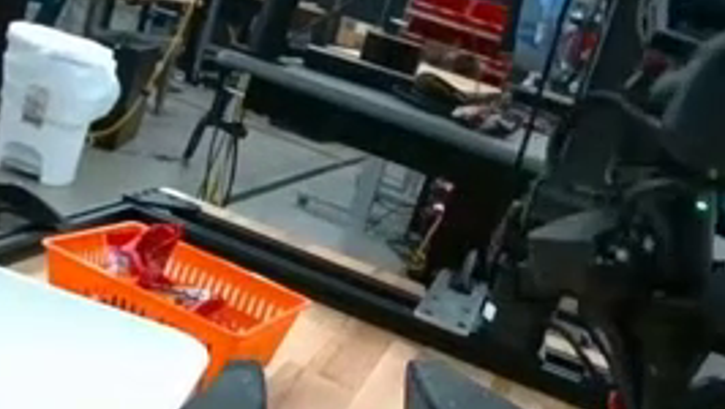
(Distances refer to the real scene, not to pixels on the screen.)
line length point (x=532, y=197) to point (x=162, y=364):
407 mm.
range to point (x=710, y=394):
739 mm.
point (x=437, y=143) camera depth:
1123 mm.
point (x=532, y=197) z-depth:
739 mm.
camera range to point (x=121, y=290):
531 mm.
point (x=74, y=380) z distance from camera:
418 mm.
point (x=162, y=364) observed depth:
414 mm.
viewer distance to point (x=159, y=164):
4434 mm.
